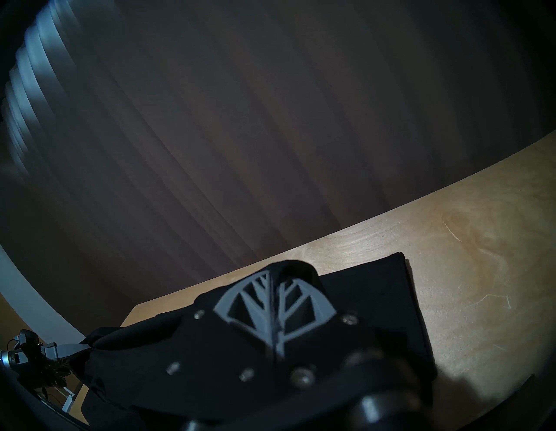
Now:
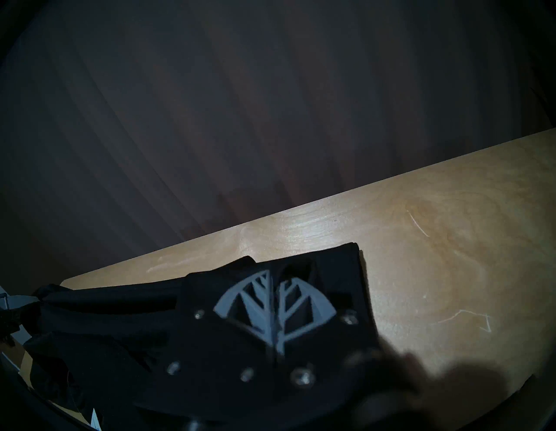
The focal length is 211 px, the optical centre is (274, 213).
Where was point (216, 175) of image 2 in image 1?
[267, 205]
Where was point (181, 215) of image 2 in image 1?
[237, 243]
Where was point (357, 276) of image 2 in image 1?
[404, 276]
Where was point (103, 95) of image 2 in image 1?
[163, 143]
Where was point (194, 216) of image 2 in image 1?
[248, 244]
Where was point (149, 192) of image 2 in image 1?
[209, 224]
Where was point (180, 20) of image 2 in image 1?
[224, 73]
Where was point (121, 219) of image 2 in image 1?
[184, 250]
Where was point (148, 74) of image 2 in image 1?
[202, 123]
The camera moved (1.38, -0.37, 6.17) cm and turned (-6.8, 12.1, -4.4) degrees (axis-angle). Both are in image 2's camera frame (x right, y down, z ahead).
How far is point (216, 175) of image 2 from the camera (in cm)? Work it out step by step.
In image 1: (267, 205)
Lens distortion: small
Corrected for the turn = (267, 205) rotated by (6.8, -12.1, 4.4) degrees = (223, 177)
Parallax in x = 223 - 216 = 7 px, too small to triangulate
Estimated depth ≈ 88.6 cm
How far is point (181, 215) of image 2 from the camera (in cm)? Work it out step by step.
In image 1: (237, 243)
Lens distortion: small
Corrected for the turn = (237, 243) rotated by (6.8, -12.1, 4.4) degrees = (188, 214)
Parallax in x = 188 - 181 = 7 px, too small to triangulate
Estimated depth ≈ 102.6 cm
